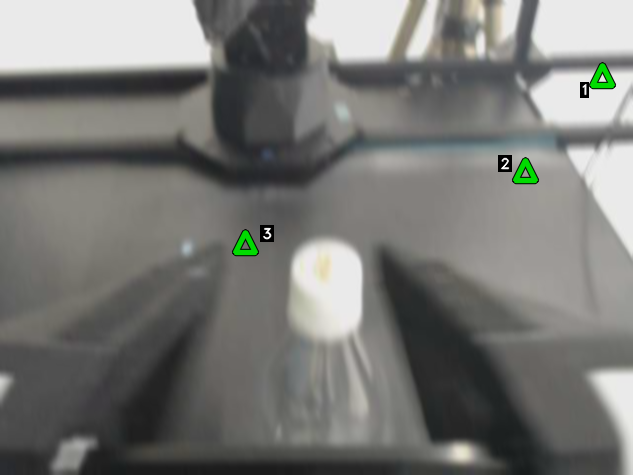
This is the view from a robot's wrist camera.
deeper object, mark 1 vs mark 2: mark 1
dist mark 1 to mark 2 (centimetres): 25
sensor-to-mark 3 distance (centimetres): 54
